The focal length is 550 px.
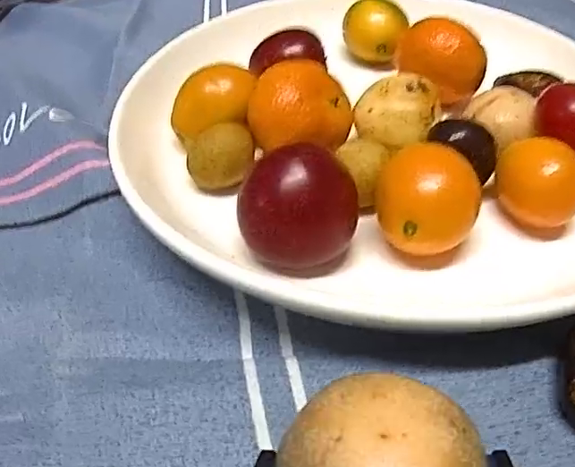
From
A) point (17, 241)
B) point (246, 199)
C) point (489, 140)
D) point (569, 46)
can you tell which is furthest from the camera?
point (569, 46)

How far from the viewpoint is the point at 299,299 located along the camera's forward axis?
0.15m

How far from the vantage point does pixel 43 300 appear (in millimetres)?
197

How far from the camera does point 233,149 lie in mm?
215

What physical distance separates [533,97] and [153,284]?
0.19 meters

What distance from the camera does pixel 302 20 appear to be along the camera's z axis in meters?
0.31

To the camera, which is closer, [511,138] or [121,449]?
[121,449]

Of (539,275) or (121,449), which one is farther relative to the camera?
(539,275)

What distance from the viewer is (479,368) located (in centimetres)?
16.5

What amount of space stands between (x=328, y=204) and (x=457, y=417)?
87 mm

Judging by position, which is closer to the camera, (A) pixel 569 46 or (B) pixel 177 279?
(B) pixel 177 279

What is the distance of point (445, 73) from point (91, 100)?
193 mm

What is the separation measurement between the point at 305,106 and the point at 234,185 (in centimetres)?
4.3

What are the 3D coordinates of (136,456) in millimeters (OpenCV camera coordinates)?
(-47, 64, 150)

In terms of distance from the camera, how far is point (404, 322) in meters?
0.14

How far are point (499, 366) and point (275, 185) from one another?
0.304 ft

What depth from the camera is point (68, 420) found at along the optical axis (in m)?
0.16

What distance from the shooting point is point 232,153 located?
0.704 feet

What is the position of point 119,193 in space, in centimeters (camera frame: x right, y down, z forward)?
(-7.2, -1.8, 22.7)

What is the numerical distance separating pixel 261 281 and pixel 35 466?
93 millimetres

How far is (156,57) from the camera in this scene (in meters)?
0.26

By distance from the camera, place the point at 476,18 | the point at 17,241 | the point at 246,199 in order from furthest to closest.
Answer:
the point at 476,18, the point at 17,241, the point at 246,199

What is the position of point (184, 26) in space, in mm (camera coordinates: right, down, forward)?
(-78, -150, 375)
